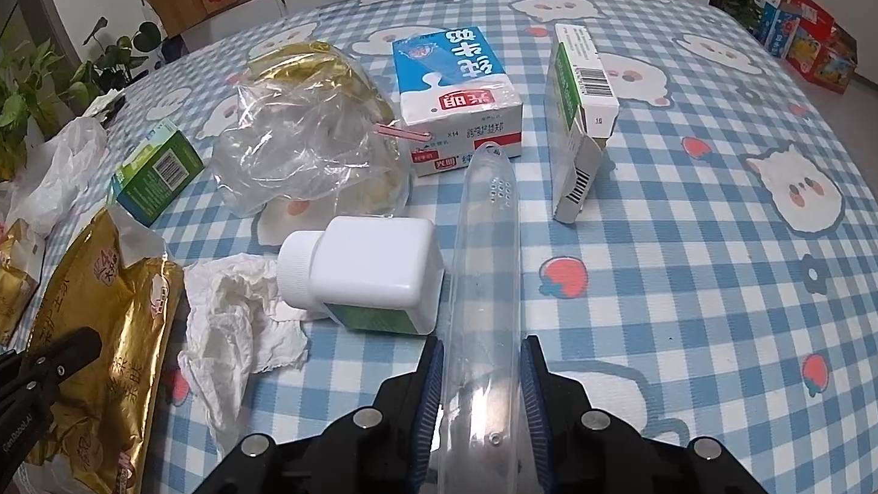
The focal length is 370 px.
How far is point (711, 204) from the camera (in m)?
0.197
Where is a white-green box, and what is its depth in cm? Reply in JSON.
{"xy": [582, 101], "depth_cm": 15.3}
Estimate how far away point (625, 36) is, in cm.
31.2
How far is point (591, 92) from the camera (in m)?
0.157
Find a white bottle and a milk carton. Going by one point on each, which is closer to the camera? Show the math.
White bottle: at (373, 273), depth ≈ 13.6 cm
Milk carton: at (457, 95), depth ≈ 19.1 cm
Depths: 13.6 < 19.1
Closer: white bottle
